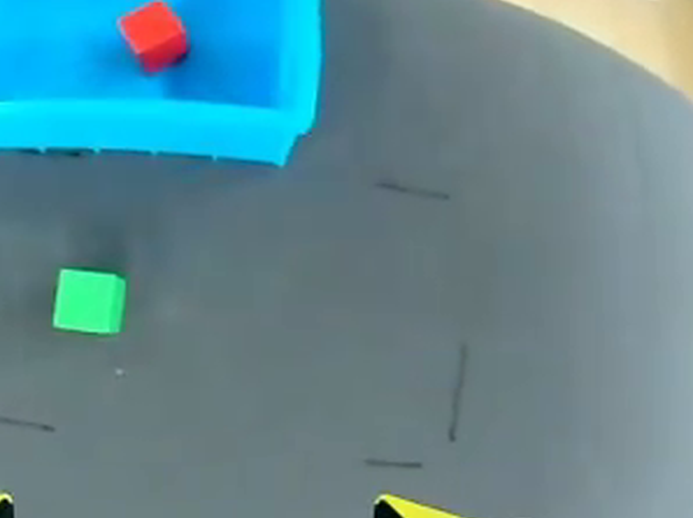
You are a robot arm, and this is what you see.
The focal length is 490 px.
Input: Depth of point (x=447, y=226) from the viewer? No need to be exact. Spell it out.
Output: three hundred one millimetres
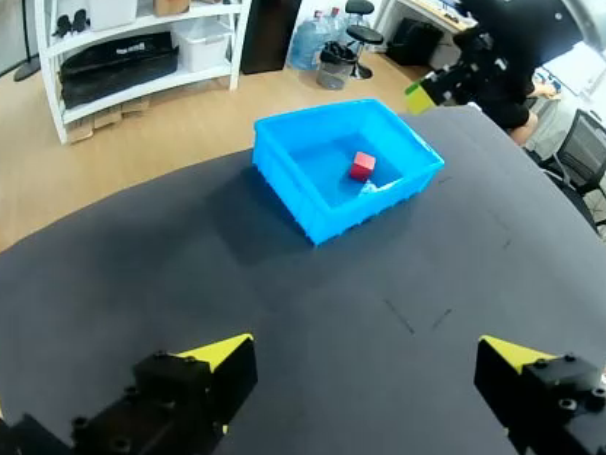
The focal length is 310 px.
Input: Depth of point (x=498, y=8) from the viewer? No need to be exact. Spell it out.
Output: one hundred fifty-seven millimetres
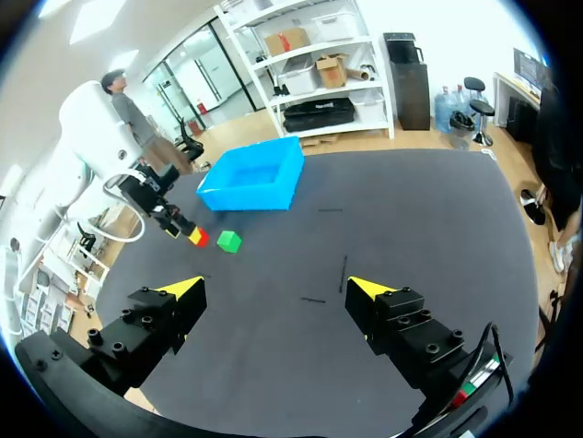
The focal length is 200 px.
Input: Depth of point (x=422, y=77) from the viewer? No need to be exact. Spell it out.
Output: one thousand forty millimetres
